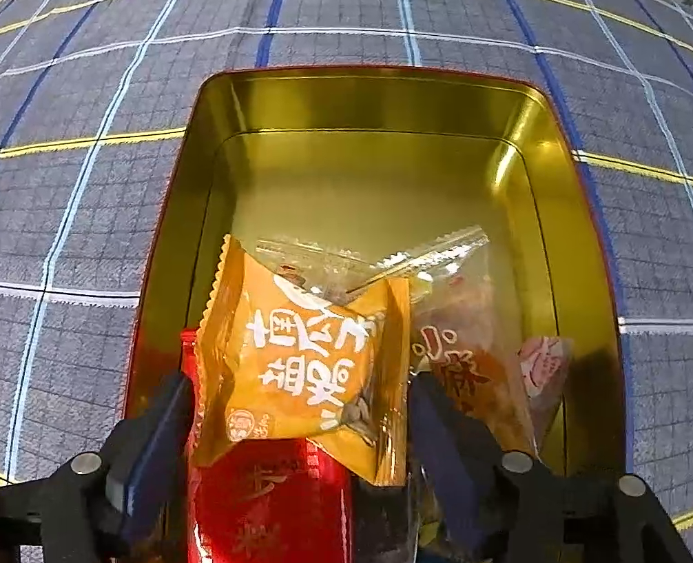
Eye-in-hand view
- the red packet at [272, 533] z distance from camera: 11.7 cm.
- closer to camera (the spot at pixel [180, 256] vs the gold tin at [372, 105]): The spot at pixel [180, 256].
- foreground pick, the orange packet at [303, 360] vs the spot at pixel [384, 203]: The orange packet at [303, 360].
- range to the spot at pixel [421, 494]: 13.5 cm.
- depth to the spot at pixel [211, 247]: 19.8 cm.
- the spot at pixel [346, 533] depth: 12.0 cm.
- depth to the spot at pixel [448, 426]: 9.0 cm.
